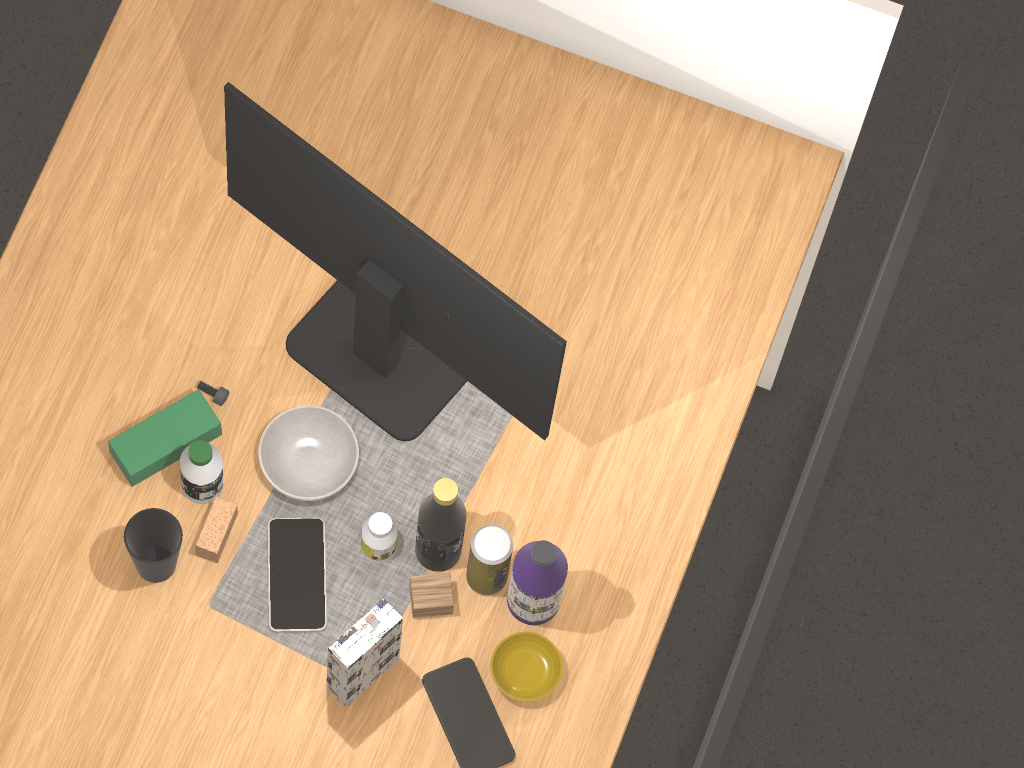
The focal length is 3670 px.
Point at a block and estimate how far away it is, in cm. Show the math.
Pixel: (164, 437)
Endpoints: (118, 465), (212, 410)
Size in pixels = √((212 − 118)² + (465 − 410)²) = 109 px
Physical size ≈ 14.0 cm
Distance from the camera = focal length × physical size / size in pixels = 3670 × 14.0 / 109 = 471.4 cm
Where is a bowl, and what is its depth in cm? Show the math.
Pixel: (308, 453)
Endpoints: (259, 453), (358, 453)
Size in pixels = 358 − 259 = 99 px
Physical size ≈ 12.7 cm
Distance from the camera = focal length × physical size / size in pixels = 3670 × 12.7 / 99 = 470.8 cm
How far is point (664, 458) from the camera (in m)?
4.779
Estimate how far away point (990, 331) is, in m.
5.837
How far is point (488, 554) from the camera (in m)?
4.576
